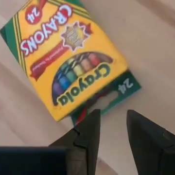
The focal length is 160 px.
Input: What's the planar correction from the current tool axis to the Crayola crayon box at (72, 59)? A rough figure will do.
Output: 3 centimeters left and 3 centimeters up
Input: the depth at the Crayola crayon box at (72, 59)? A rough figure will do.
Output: approx. 12 centimeters
